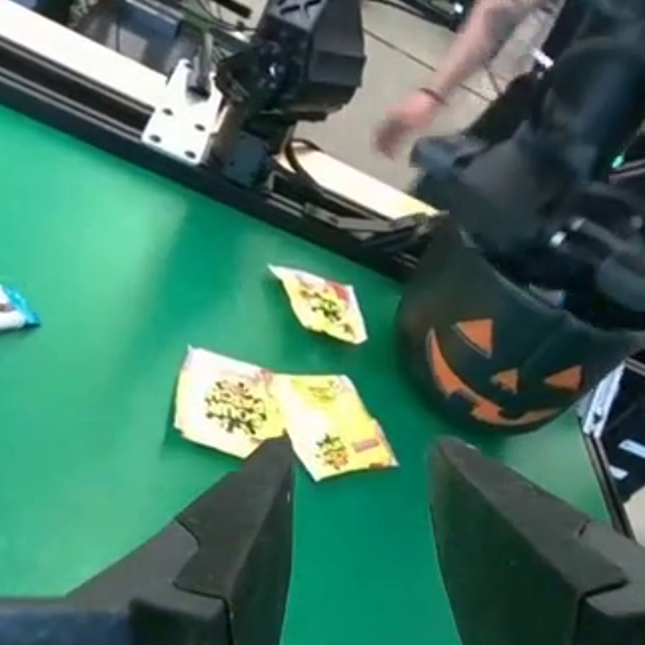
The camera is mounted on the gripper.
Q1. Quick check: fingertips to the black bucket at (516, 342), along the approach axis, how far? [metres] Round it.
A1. 0.30 m

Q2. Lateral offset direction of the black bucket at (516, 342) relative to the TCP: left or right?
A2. right

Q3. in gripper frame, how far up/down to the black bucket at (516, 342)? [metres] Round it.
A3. down 0.08 m

